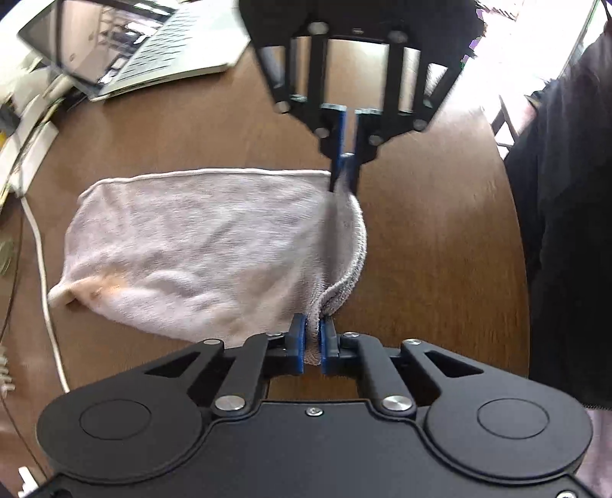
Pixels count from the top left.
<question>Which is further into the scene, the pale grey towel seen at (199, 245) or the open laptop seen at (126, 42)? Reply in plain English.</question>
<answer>I'd go with the open laptop.</answer>
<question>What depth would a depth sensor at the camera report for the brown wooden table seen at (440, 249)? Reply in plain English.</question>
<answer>171 millimetres.</answer>
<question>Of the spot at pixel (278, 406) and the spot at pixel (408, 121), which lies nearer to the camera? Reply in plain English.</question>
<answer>The spot at pixel (278, 406) is the nearer one.</answer>
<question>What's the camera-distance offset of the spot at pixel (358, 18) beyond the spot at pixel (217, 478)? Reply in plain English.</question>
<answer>Estimated 71 millimetres.</answer>
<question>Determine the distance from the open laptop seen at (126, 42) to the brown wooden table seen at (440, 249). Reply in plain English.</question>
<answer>Estimated: 528 millimetres.</answer>
